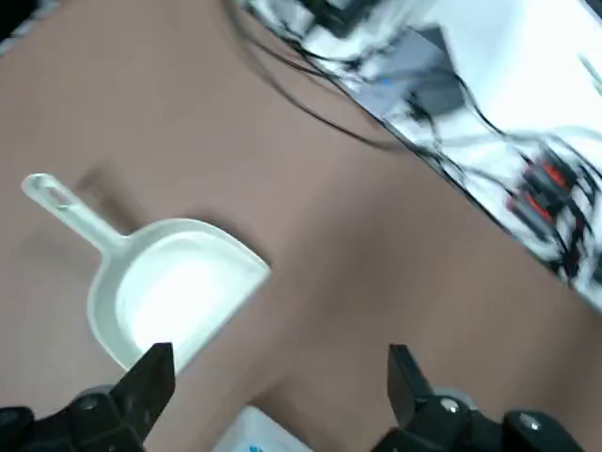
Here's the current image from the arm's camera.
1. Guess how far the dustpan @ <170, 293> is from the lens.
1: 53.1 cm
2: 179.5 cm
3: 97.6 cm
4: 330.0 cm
1
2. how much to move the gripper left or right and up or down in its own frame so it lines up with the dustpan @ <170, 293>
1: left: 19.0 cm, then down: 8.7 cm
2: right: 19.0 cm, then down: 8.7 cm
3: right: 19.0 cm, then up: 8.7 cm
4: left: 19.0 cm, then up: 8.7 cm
1
